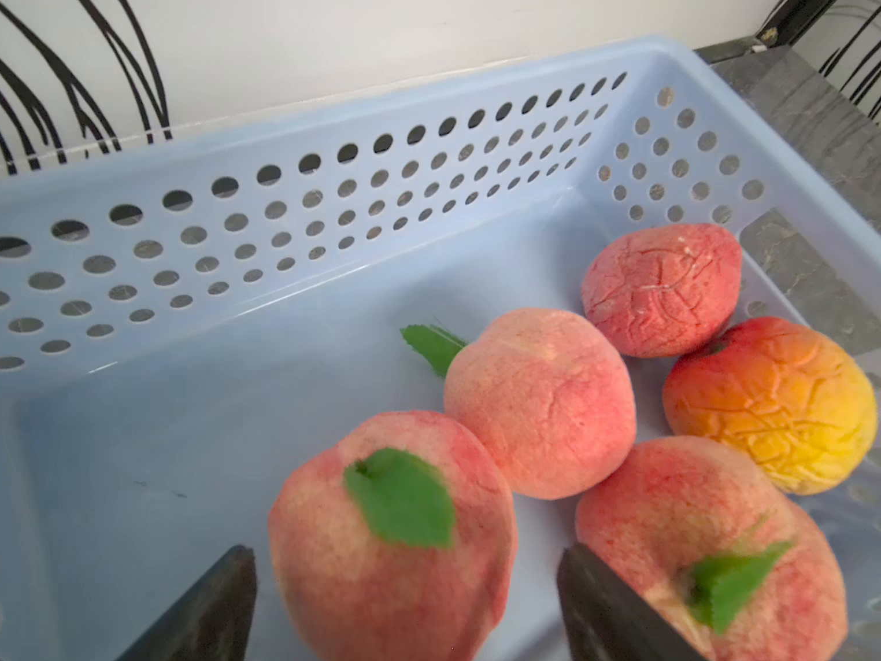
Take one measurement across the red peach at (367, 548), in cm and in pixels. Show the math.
Physical span: about 6.2 cm
Edges: (270, 548), (515, 548)
Apparent span = 515 - 270 = 245 px
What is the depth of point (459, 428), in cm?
11.2
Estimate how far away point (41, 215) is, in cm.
10.6
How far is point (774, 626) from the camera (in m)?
0.11
